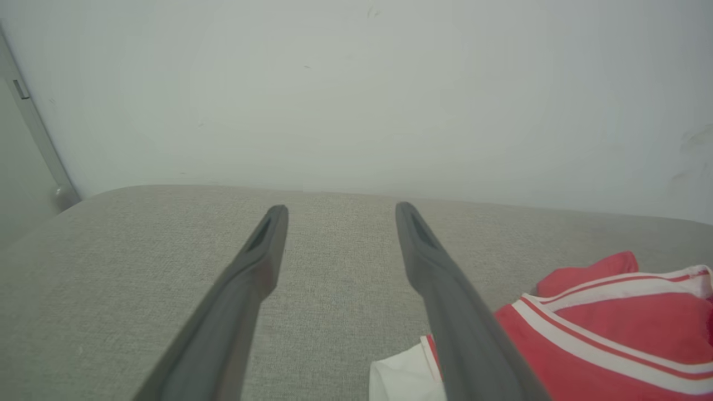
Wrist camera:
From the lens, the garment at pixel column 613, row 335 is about 0.16 m away.
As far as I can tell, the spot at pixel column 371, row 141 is 0.54 m from the camera.
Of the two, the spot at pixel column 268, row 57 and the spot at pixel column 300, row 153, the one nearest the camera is the spot at pixel column 268, row 57.
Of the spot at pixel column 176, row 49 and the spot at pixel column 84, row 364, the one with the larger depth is the spot at pixel column 176, row 49.
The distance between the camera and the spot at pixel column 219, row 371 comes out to 0.05 m.
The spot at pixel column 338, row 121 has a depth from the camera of 0.52 m.
